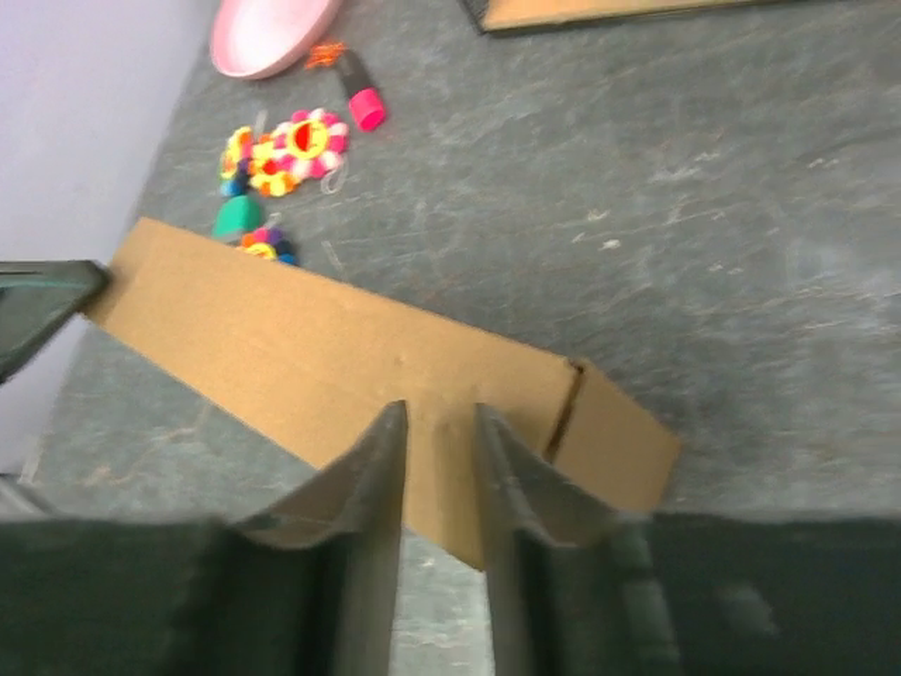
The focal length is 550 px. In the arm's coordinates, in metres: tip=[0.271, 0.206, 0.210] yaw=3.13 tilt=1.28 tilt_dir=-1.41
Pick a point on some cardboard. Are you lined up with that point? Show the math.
Cardboard: at (304, 355)
Where the gripper would land, going straight down: (460, 423)
Offset right in the picture ~ -0.061 m
Offset up in the picture ~ 0.031 m
Picture right, in the arm's axes = (cos(yaw), sin(yaw)) = (cos(3.13), sin(3.13)) = (-1.000, 0.012)
Picture up, in the arm's axes = (-sin(yaw), cos(yaw)) = (-0.012, -1.000)
Move = offset right * picture right + offset up * picture up = -0.061 * (-1.000, 0.012) + 0.031 * (-0.012, -1.000) = (0.061, -0.032) m
New position = tip + move = (0.271, 0.206) + (0.061, -0.032) = (0.332, 0.174) m
Length of the move = sqrt(0.061**2 + (-0.032)**2) = 0.069 m
Lined up (within 0.02 m)? 0.069 >= 0.02, so no
